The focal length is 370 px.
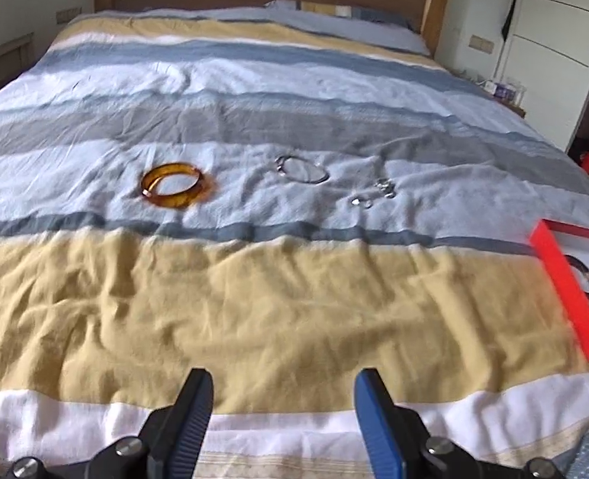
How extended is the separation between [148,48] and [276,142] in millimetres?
885

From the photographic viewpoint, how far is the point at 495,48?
181.9 cm

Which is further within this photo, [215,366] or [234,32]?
[234,32]

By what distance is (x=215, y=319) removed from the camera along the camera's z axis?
0.267 metres

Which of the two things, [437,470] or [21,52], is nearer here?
[437,470]

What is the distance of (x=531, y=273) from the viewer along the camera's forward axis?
379 mm

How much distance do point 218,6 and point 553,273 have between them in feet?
6.052

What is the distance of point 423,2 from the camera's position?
1605 mm

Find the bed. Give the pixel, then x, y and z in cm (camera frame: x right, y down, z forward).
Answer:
(231,297), at (-5.1, 4.7, 28.8)

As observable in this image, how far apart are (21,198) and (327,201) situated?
376 millimetres

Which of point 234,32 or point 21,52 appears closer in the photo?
point 234,32

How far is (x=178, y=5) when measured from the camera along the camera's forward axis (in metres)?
1.522

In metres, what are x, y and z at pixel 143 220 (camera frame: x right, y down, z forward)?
(-0.153, -0.022, 0.349)

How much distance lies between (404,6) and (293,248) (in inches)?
75.09

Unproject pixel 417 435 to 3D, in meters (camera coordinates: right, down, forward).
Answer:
(0.031, 0.047, 0.076)

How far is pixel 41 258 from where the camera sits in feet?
0.932

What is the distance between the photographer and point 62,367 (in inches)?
8.41

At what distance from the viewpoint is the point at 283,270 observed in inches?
12.65
